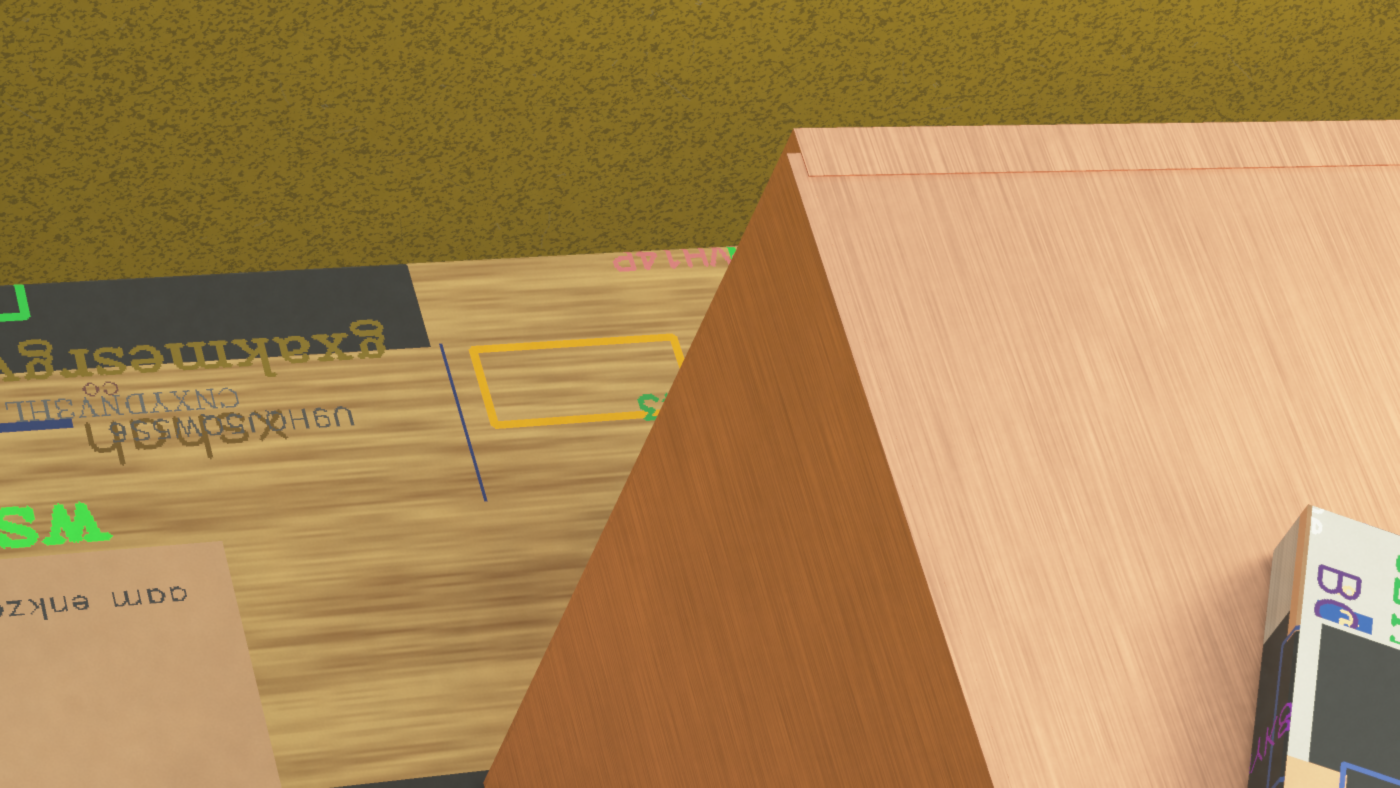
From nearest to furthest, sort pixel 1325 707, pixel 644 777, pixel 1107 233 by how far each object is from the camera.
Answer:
pixel 1325 707 → pixel 1107 233 → pixel 644 777

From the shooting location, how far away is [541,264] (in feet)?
3.911

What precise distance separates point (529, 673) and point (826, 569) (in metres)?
0.299

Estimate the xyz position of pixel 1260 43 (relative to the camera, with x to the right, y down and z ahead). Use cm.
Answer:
(27.1, -17.0, 171.0)

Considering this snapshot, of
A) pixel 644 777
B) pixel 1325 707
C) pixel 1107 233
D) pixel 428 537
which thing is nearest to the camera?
pixel 1325 707

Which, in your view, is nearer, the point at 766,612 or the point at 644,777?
the point at 766,612

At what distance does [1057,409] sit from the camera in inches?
31.51

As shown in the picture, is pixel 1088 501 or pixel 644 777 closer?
pixel 1088 501

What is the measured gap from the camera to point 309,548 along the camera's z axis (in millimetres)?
1099

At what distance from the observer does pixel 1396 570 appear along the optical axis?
773mm

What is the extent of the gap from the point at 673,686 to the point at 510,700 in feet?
0.623

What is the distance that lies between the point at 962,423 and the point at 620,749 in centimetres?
19.5

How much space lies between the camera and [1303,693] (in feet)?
2.447

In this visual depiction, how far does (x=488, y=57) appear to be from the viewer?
5.093ft

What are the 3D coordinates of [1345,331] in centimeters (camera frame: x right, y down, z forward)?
(15.3, -1.5, 84.0)

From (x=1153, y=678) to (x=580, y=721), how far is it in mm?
249

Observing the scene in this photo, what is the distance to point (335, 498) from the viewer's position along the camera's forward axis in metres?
1.112

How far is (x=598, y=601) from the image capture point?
955mm

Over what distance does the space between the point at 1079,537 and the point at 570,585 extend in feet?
1.187

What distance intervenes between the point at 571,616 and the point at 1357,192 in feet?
0.821

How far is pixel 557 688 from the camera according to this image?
0.990m

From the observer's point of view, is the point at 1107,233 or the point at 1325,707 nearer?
the point at 1325,707

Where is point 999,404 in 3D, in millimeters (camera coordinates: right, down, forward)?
(67, 2, 796)
